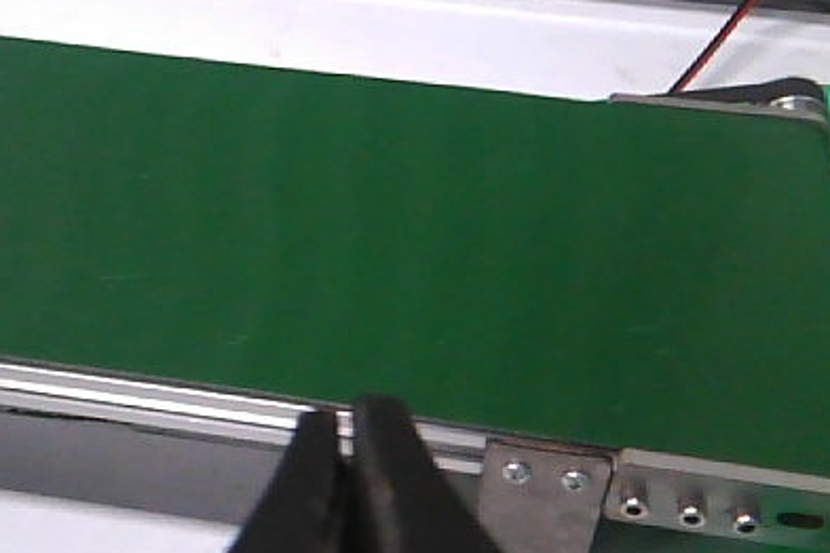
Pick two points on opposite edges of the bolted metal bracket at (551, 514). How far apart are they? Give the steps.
True span ≈ 3.4 cm
Endpoints: (479, 504), (598, 521)
Span in pixels = √((598 - 479)² + (521 - 504)²) = 120 px
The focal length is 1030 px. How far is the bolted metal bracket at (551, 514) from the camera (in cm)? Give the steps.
Depth = focal length × true span / span in pixels = 1030 × 3.4 / 120 = 29.2 cm
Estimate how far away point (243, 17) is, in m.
0.522
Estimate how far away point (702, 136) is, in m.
0.362
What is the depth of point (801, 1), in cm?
50.6
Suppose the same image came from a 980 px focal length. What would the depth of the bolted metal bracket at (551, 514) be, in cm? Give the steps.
Depth = focal length × true span / span in pixels = 980 × 3.4 / 120 = 27.8 cm
